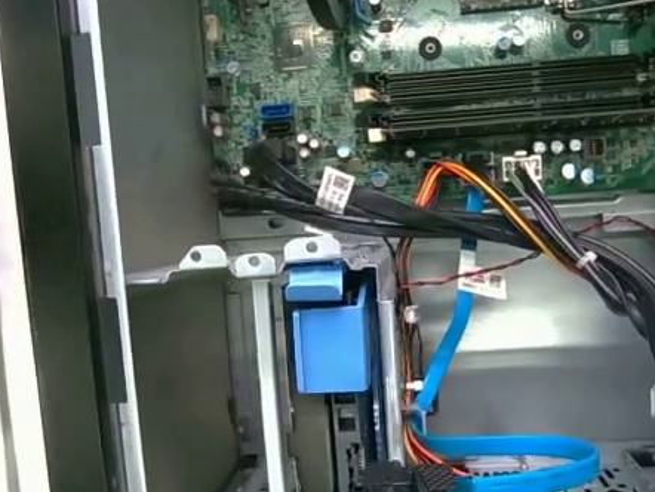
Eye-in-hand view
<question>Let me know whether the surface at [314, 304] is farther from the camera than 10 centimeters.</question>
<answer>Yes</answer>
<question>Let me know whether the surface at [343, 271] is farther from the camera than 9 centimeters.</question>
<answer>Yes</answer>
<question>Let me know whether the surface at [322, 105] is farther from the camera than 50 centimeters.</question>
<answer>No</answer>
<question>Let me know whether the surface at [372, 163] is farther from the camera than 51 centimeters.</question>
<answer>No</answer>
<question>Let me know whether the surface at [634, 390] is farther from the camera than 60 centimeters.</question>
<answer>No</answer>
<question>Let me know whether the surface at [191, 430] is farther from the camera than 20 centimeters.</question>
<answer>Yes</answer>
